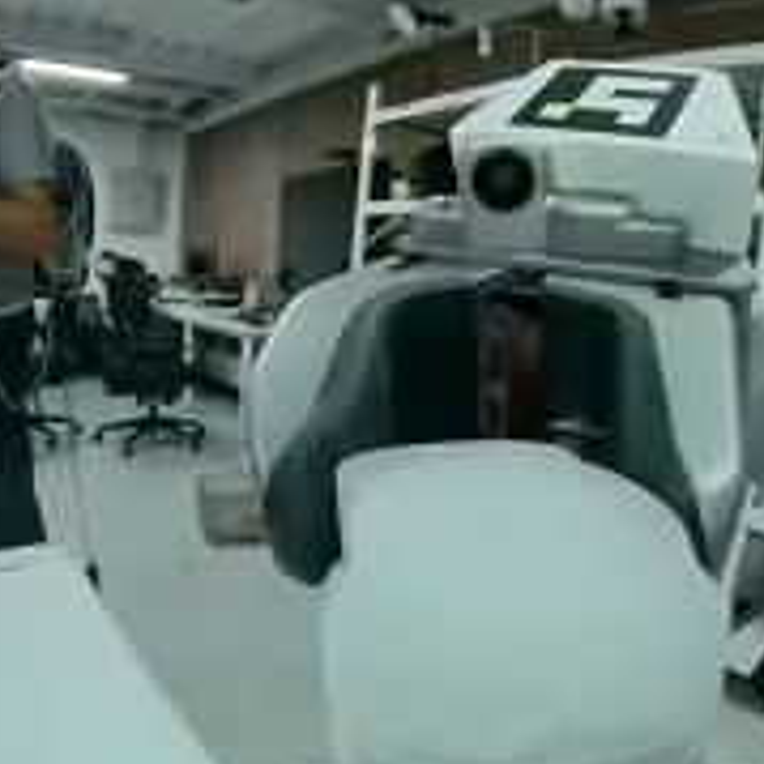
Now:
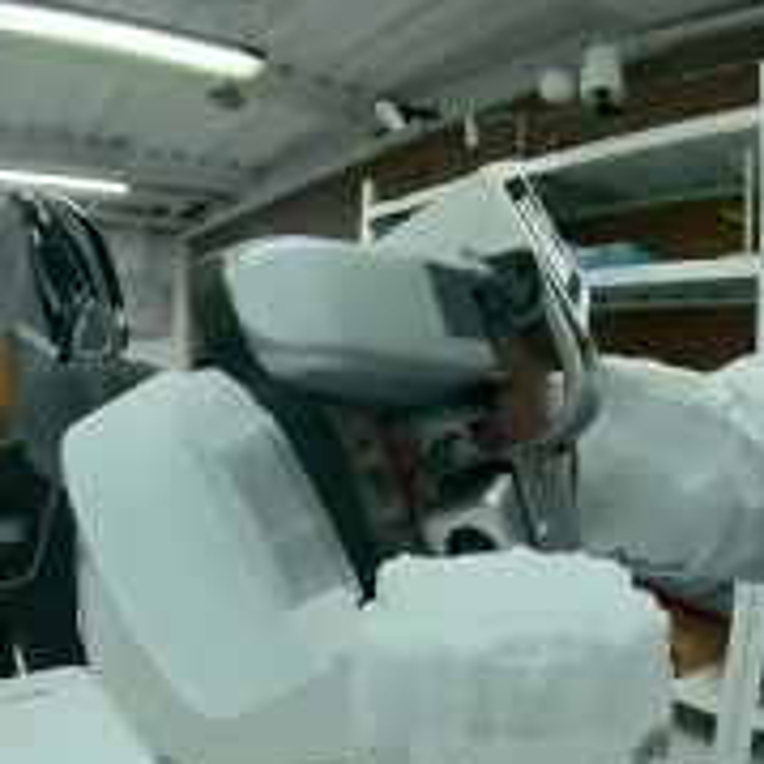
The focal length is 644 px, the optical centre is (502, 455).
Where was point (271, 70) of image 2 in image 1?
out of view
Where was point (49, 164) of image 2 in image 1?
[47, 50]
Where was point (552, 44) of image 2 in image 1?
out of view
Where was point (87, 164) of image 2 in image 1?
[86, 52]
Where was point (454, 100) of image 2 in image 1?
[470, 7]
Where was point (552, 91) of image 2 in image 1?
[572, 7]
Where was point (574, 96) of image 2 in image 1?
[593, 13]
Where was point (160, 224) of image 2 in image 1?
[157, 117]
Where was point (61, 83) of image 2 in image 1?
out of view
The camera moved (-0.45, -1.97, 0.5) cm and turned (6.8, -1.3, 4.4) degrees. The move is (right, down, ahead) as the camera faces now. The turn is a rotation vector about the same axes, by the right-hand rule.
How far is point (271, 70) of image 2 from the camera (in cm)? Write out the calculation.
In image 1: out of view, so can't triangulate
Estimated depth: about 368.1 cm
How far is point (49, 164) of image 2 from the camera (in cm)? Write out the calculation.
In image 1: (47, 50)
Lens distortion: too large to triangulate
Estimated depth: about 433.6 cm
